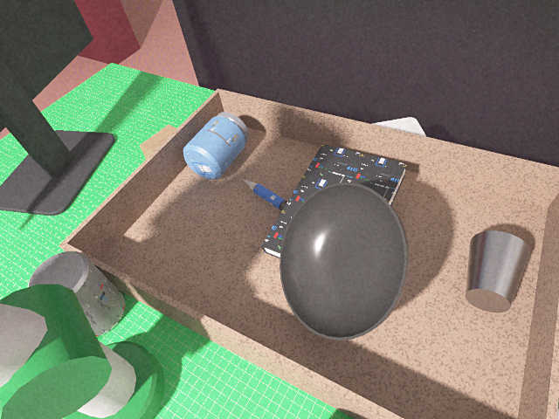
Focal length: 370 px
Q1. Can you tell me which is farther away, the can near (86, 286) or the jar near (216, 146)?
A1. jar

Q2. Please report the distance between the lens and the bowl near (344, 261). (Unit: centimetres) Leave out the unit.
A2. 47.2

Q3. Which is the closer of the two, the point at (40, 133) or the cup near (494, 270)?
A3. cup near (494, 270)

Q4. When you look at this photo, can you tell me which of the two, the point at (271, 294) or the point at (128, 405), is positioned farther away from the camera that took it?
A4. point at (271, 294)

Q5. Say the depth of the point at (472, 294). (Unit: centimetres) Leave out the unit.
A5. 44.8

